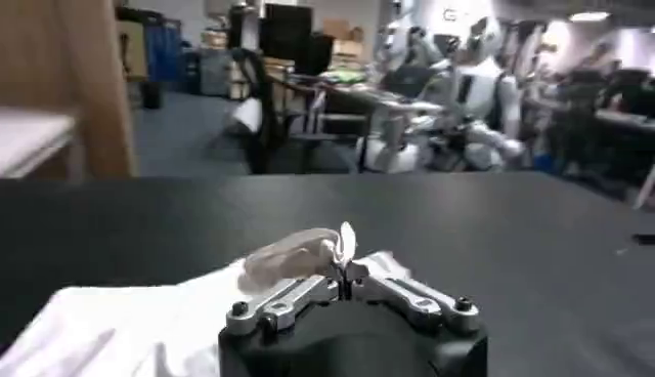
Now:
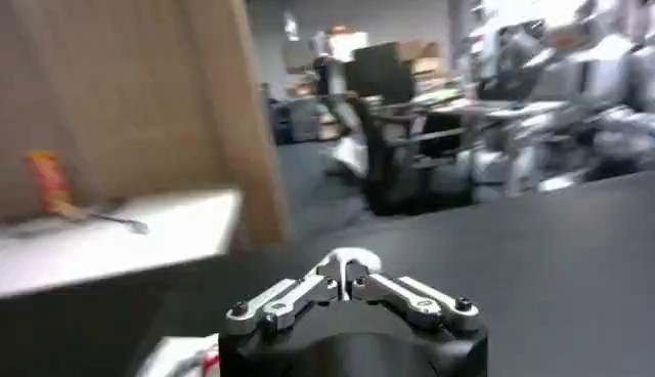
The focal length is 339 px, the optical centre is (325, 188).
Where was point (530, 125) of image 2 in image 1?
[417, 123]
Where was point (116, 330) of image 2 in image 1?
out of view
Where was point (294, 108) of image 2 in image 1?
[205, 56]
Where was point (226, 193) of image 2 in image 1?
[60, 118]
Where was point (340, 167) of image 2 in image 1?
[239, 128]
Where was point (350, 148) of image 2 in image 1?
[252, 110]
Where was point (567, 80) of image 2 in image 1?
[452, 88]
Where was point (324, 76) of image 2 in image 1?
[239, 27]
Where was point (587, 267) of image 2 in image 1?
[381, 243]
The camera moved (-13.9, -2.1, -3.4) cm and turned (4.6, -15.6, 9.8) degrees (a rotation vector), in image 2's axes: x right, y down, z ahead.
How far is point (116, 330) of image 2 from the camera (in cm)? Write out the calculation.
Same point in image 1: out of view, so can't triangulate
Depth by eye ≈ 47.2 cm
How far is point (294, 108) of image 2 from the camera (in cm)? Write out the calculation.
Same point in image 1: (205, 56)
Lens distortion: small
Corrected for the turn = (205, 56) rotated by (-4.6, 15.6, -9.8) degrees = (287, 106)
Shift in x = 287 − 294 = -7 px, too small to triangulate
Depth by eye ≈ 642.8 cm
